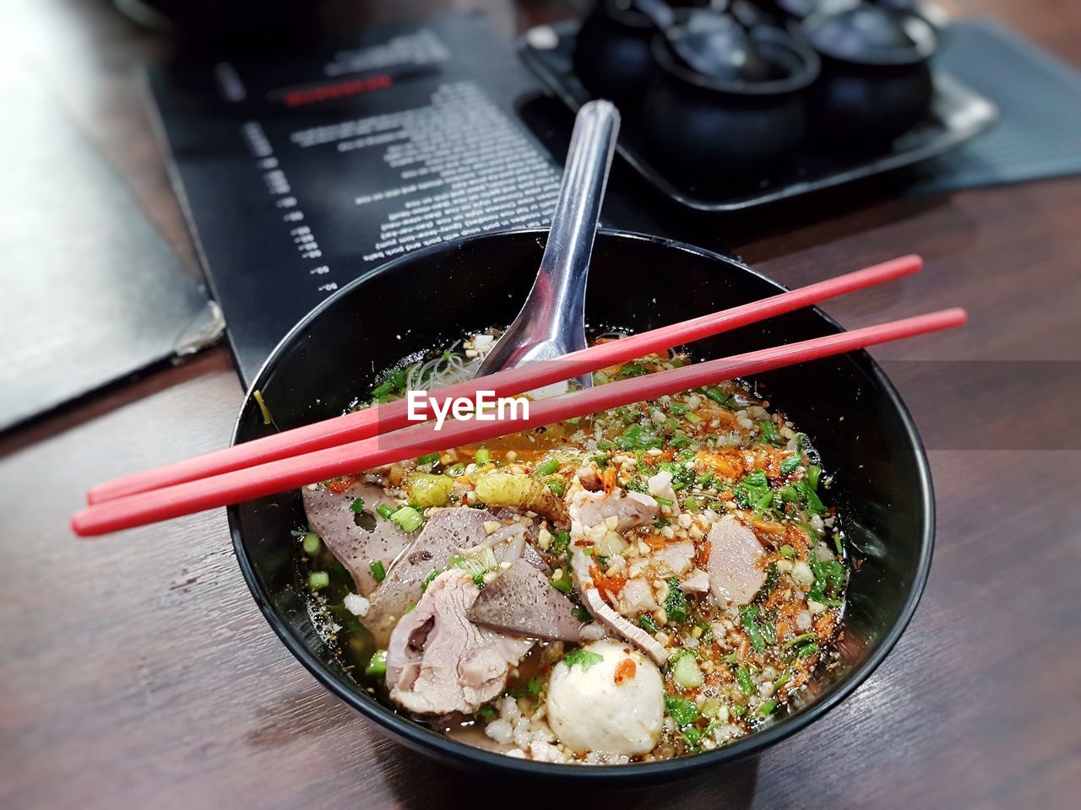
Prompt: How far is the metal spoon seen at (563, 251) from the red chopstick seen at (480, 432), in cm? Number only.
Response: 7.0

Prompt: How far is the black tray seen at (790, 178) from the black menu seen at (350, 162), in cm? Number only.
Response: 17.5

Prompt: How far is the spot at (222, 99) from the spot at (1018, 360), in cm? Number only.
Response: 33.8

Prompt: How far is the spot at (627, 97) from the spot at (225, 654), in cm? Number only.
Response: 27.0

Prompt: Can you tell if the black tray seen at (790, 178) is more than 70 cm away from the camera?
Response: No

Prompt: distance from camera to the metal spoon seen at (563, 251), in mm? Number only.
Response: 306

